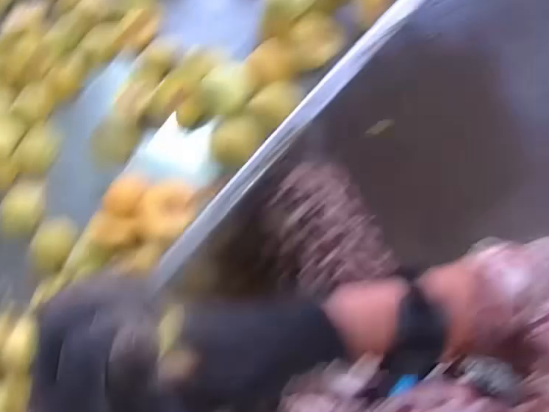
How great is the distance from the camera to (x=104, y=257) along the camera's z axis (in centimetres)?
47.3

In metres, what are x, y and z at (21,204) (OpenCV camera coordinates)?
(-0.331, -0.005, 0.528)

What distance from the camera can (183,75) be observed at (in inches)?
20.97

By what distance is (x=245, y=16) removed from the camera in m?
0.602

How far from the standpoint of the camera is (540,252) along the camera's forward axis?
10.84 inches

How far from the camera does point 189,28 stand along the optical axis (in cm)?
60.0

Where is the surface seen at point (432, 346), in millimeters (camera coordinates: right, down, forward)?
(104, 91, 273)

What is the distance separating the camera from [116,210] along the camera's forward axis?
48.8 cm

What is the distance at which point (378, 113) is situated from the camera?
42.53 inches

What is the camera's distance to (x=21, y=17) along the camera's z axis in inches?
23.66

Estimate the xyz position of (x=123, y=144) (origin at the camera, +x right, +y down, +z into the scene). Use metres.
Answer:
(-0.190, -0.078, 0.545)

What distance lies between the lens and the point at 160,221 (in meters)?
0.484
